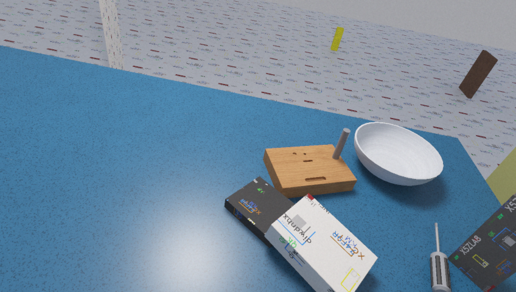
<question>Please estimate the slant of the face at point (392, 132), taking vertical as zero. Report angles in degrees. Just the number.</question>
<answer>22</answer>
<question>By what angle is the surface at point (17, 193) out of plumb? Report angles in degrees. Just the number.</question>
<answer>90</answer>
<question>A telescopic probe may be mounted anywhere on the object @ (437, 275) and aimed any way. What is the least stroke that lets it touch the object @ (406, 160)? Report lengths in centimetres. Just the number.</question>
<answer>6.6</answer>
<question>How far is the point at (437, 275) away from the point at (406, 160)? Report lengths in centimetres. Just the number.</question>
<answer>25.3</answer>
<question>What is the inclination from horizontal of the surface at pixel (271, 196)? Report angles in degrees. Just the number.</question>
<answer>0</answer>
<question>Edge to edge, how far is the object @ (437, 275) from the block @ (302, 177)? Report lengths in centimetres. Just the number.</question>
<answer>13.2</answer>
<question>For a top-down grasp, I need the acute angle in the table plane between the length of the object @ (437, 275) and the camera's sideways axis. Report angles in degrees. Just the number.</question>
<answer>67</answer>
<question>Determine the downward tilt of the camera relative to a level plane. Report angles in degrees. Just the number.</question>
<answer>39</answer>
